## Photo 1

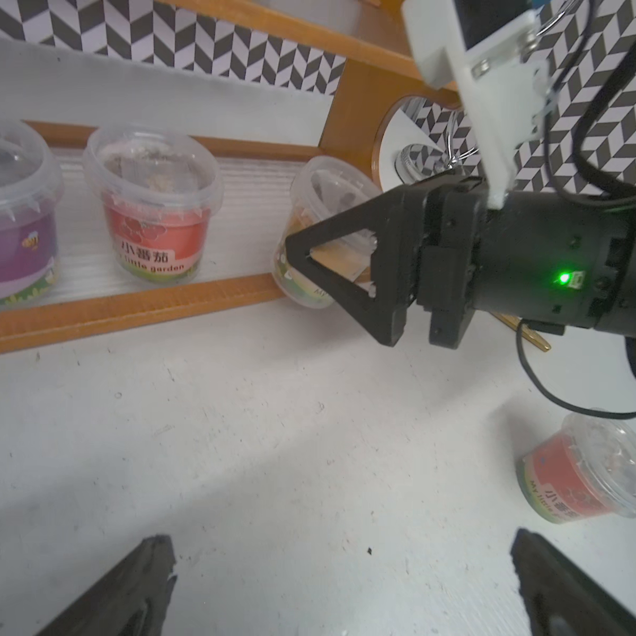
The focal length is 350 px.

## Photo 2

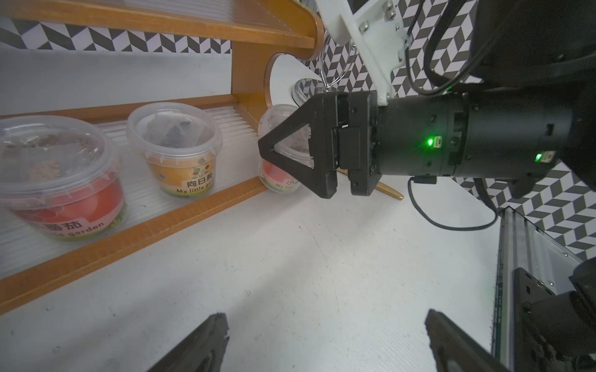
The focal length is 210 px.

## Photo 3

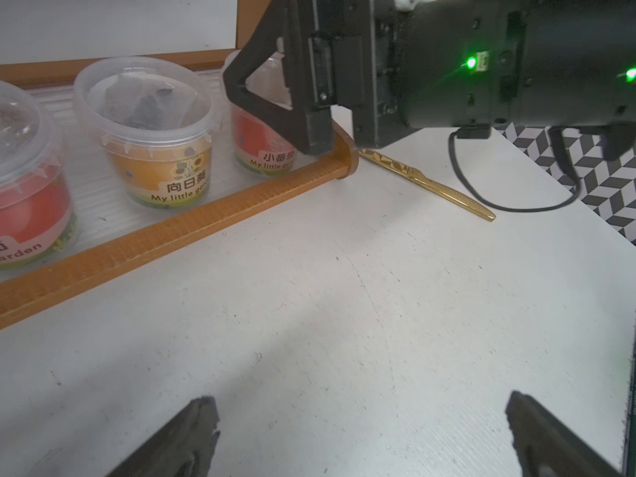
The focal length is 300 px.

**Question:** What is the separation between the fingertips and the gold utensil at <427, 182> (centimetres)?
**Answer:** 29.4 centimetres.

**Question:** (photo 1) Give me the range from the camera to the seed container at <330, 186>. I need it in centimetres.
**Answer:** 22.4 centimetres.

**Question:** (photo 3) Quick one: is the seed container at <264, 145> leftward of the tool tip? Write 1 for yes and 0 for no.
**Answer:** 1

